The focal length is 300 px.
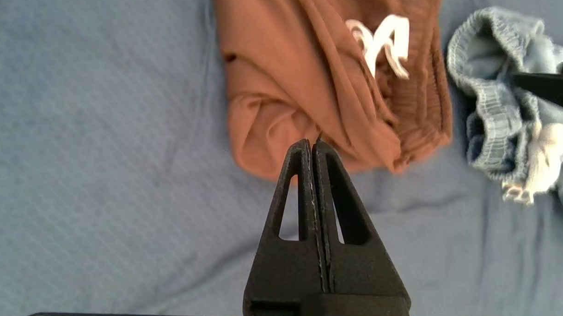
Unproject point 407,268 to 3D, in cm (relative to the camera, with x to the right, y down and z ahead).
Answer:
(14.1, 12.4, 33.3)

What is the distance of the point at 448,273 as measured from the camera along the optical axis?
1.127 ft

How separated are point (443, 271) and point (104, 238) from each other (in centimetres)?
34.9

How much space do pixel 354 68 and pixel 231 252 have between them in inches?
7.47

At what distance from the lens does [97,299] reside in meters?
0.229

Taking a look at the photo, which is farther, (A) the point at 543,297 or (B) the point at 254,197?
(A) the point at 543,297

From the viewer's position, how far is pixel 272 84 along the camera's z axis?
0.223 meters

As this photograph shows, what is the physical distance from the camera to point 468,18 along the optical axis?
0.311 meters

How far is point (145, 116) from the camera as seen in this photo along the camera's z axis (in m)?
0.231

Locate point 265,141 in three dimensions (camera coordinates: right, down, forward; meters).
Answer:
(-0.013, -0.013, 0.234)

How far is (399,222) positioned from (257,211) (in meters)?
0.168

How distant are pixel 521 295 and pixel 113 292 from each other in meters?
0.470

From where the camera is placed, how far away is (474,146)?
0.378 metres

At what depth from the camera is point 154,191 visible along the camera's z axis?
244 mm

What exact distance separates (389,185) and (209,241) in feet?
0.676

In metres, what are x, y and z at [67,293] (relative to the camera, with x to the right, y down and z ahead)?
(-0.155, 0.098, 0.216)

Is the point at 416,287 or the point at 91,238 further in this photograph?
the point at 416,287

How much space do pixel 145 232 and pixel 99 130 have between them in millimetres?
87

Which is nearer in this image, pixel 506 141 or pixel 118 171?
pixel 118 171

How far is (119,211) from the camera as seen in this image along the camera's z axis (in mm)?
233

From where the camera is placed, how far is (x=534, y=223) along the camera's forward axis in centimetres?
39.4
